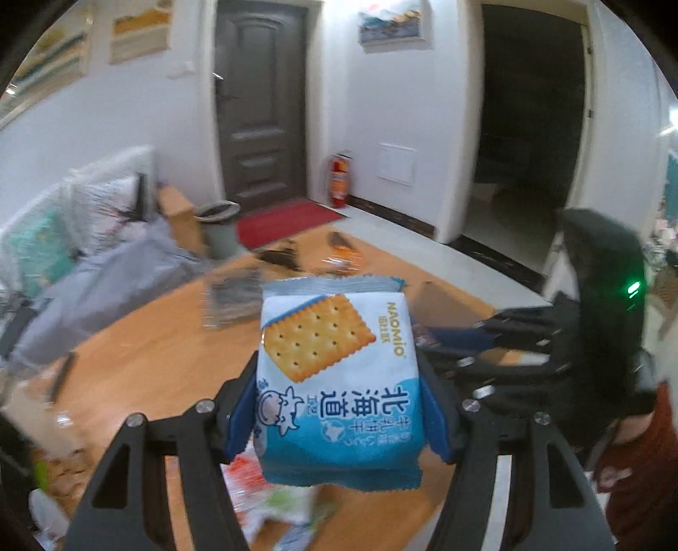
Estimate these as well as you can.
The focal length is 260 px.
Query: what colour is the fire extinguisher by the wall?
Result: red
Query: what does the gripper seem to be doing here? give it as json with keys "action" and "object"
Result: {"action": "holding", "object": "cracker pack"}
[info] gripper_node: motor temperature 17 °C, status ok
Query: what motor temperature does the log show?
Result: 17 °c
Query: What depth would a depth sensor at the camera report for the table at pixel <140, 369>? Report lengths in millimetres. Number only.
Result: 384
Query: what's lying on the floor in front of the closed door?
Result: a mat is on the floor in front of the closed door.
